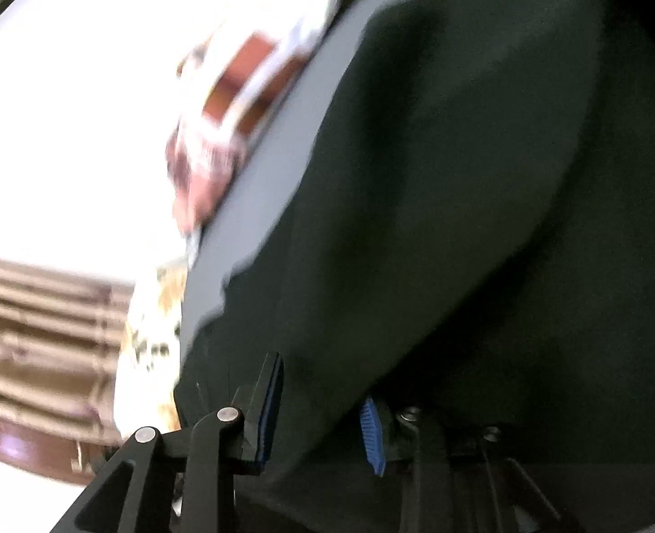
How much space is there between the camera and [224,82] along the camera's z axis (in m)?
0.351

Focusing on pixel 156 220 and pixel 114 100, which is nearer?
pixel 114 100

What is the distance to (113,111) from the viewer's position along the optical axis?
0.444 m

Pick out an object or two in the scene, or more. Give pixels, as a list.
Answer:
- mat (244, 199)
- black pants (475, 208)

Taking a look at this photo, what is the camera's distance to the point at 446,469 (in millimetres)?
52

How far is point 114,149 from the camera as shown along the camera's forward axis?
1.753ft

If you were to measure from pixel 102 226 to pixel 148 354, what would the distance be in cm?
49.1

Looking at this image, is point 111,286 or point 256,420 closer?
point 256,420

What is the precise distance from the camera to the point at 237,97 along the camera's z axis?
0.362m

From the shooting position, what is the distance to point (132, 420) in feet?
2.226

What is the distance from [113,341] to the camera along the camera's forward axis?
0.943m

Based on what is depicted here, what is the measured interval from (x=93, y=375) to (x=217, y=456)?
1.373 meters

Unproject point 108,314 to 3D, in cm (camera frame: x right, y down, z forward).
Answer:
(-100.7, 19.8, 98.1)

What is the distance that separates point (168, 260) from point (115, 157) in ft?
1.728

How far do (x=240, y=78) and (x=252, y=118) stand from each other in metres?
0.073

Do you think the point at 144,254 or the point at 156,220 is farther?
the point at 144,254

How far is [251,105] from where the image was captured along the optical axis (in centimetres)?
37.2

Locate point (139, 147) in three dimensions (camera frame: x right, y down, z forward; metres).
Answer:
(-0.482, -0.324, 0.556)
